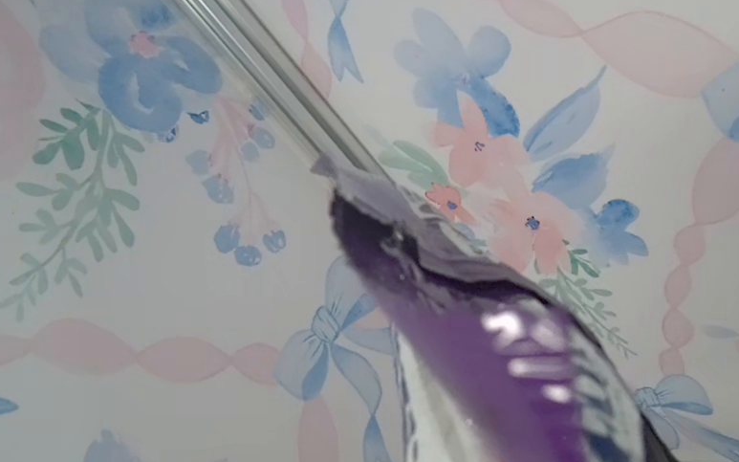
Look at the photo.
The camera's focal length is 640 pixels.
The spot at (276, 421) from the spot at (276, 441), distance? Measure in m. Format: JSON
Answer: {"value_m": 0.017}
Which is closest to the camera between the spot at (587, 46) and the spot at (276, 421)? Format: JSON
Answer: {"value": "spot at (587, 46)"}
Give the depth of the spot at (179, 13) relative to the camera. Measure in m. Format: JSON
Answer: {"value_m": 0.640}
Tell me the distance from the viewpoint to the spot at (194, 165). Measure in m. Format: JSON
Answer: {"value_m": 0.610}
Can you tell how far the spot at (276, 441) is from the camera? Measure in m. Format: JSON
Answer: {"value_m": 0.579}
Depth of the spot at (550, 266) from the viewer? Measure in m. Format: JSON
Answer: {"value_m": 0.616}
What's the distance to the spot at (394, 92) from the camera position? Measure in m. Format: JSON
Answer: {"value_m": 0.600}
